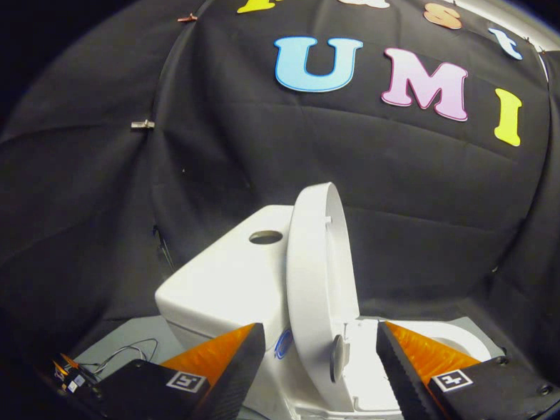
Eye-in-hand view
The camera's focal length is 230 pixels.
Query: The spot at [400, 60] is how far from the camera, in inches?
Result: Approximately 24.0 inches.
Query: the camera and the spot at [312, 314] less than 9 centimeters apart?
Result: No.
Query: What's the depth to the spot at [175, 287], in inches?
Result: Approximately 9.5 inches.
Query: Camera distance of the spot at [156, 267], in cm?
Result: Approximately 109.8 centimeters.
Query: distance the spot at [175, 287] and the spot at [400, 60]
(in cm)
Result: Approximately 103.4 centimeters.
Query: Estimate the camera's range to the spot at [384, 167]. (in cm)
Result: Approximately 79.3 centimeters.
